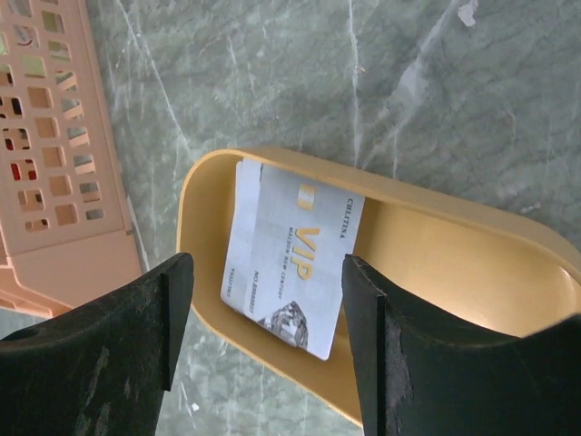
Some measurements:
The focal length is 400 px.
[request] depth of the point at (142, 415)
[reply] 9.6 centimeters, roughly.
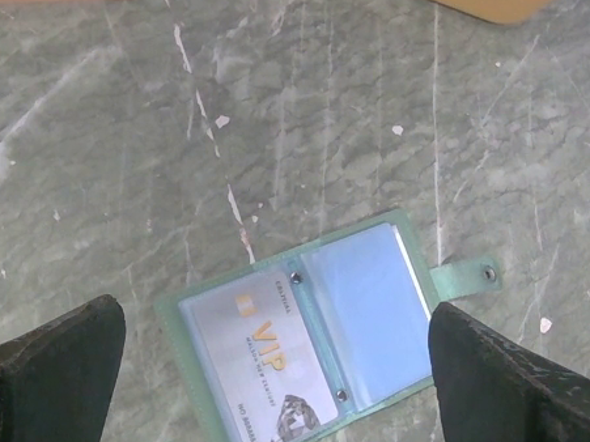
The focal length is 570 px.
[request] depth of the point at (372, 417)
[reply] 32.2 centimeters, roughly.
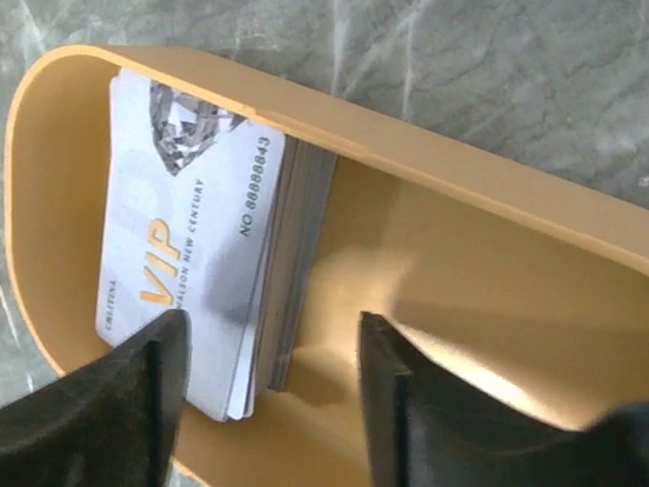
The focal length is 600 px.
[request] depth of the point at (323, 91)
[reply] 15.8 centimeters, roughly.
